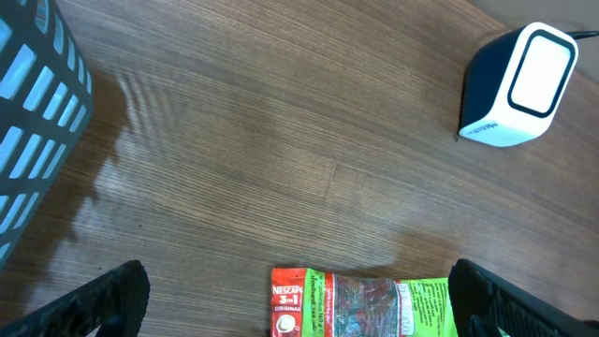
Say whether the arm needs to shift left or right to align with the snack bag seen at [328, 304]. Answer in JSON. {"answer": "right"}
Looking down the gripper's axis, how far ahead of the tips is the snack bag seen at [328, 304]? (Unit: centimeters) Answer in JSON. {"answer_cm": 14.5}
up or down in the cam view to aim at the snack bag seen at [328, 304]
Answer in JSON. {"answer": "down"}
